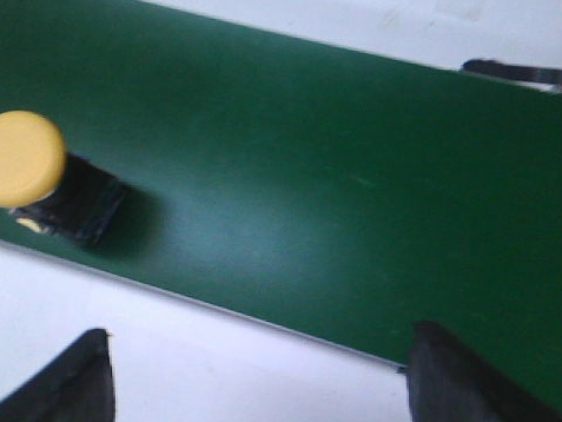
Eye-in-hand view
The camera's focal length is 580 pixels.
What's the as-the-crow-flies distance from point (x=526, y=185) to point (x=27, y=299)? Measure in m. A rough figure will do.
0.29 m

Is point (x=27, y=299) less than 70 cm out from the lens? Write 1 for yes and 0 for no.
1

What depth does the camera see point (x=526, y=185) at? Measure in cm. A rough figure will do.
28 cm

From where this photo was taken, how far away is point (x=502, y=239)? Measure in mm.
275 mm

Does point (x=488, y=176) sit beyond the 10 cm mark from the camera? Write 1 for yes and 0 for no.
1

